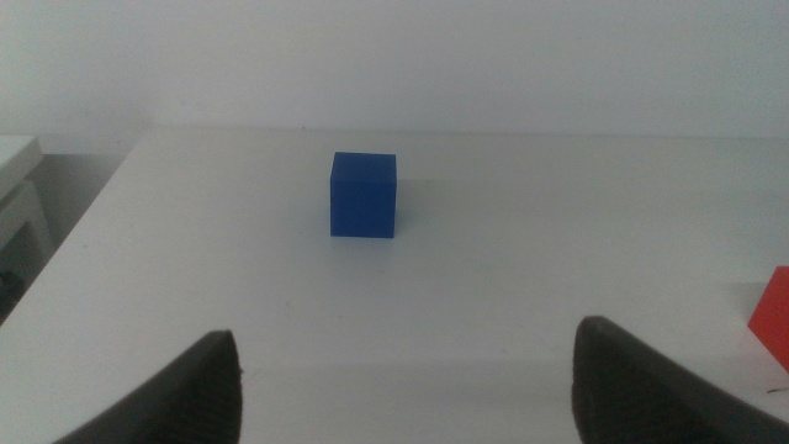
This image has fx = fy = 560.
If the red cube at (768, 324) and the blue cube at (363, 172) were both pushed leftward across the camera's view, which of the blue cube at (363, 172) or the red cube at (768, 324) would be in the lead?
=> the blue cube
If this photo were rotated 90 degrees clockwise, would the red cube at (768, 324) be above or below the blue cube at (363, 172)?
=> below
